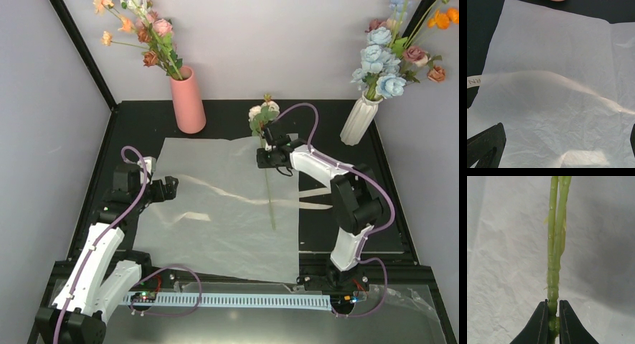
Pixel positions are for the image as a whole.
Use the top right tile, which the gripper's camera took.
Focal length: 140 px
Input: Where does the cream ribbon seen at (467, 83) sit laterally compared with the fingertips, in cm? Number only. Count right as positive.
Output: -16.4
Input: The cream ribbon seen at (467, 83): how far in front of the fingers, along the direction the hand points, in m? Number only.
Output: 0.126
